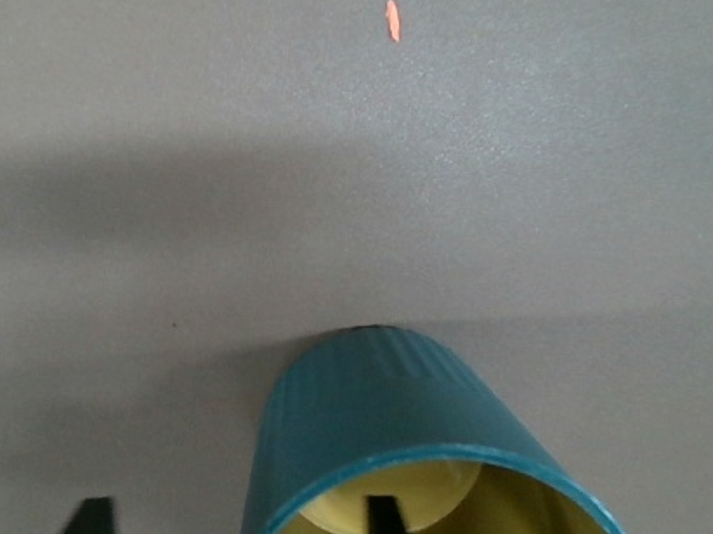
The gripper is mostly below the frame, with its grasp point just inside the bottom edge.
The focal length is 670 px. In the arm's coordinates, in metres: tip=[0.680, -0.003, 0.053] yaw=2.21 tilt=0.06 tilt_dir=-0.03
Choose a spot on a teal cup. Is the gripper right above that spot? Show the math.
Teal cup: pixel (394, 399)
Going straight down, the gripper lands at: (239, 526)
Gap right in the image ≈ 0.035 m
Gap up in the image ≈ 0.036 m
Image right, in the arm's axes = (cos(yaw), sin(yaw)) = (cos(2.21), sin(2.21)) = (-0.597, 0.803)
Image up, in the arm's axes = (-sin(yaw), cos(yaw)) = (-0.803, -0.597)
Move = gap right * image right + gap up * image up = 0.035 * (-0.597, 0.803) + 0.036 * (-0.803, -0.597) = (-0.050, 0.007) m
Goal = tip + move = (0.680, -0.003) + (-0.050, 0.007) = (0.630, 0.004) m
Length of the move = sqrt((-0.050)^2 + 0.007^2) = 0.050 m
Lined up (within 0.02 m)? 0.050 >= 0.02, so no
